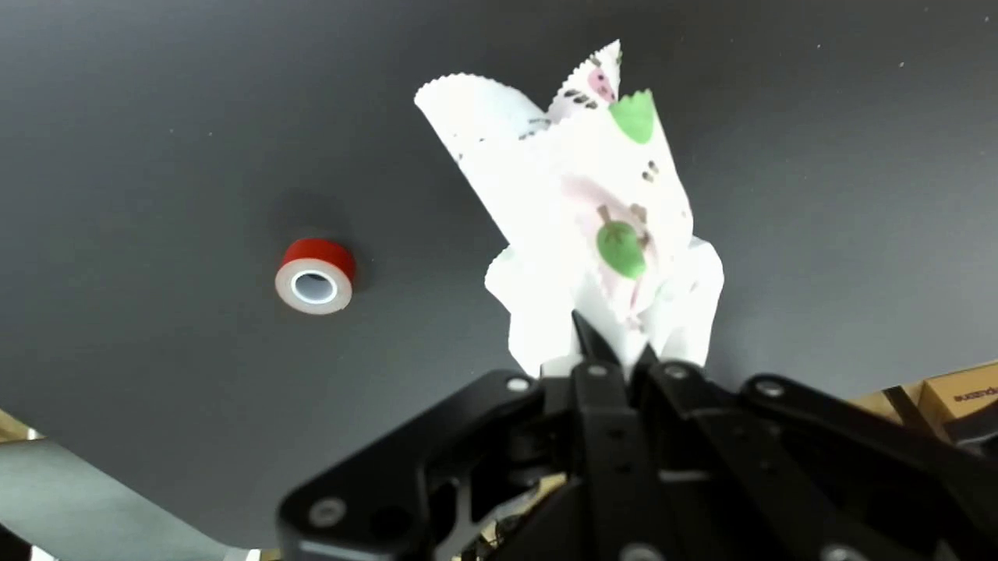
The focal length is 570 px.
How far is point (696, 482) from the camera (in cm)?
9.6
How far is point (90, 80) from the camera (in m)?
0.32
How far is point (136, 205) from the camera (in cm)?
37.4
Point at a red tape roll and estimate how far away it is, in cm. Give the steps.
Pixel: (313, 281)
Endpoints: (309, 313), (320, 239)
Size in the image = √((320 − 309)² + (313 − 239)²) = 75 px
Real size ≈ 5.5 cm
Distance = focal length × real size / size in the image = 570 × 5.5 / 75 = 41.8 cm
